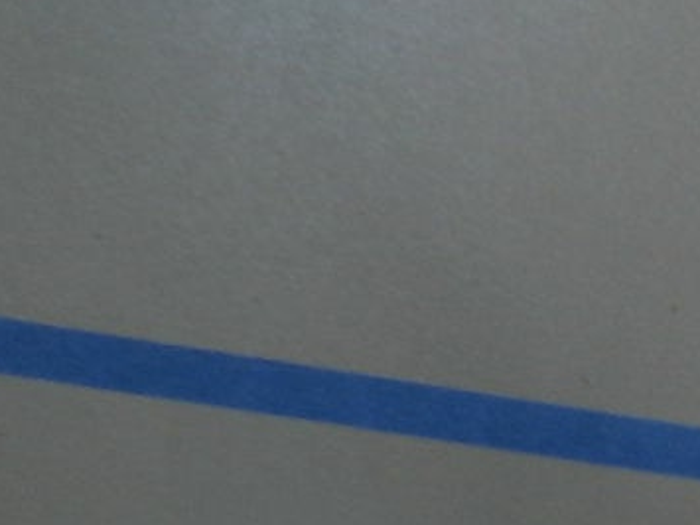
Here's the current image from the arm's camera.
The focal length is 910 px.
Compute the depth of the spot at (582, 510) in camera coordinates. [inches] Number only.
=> 6.8
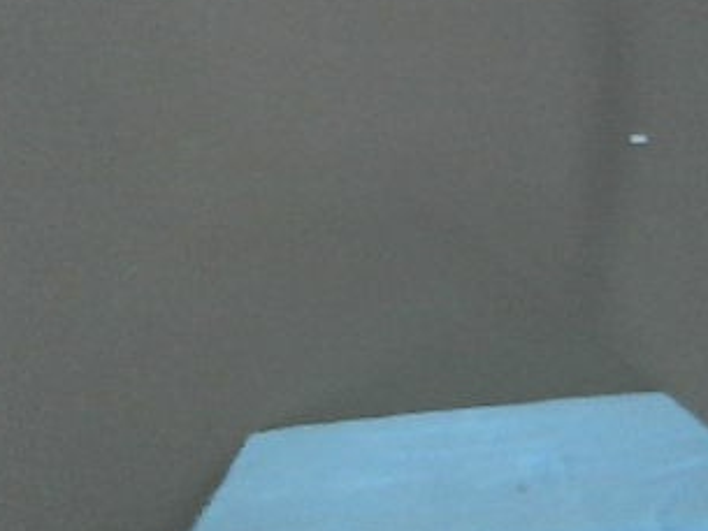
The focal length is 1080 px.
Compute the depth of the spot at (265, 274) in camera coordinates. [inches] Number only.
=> 6.4
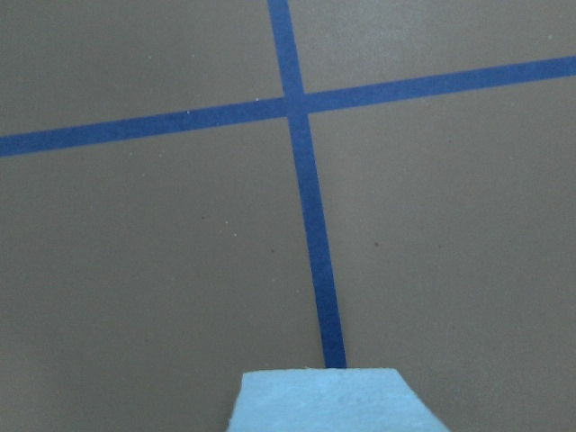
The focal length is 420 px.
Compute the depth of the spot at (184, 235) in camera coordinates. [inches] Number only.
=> 7.6
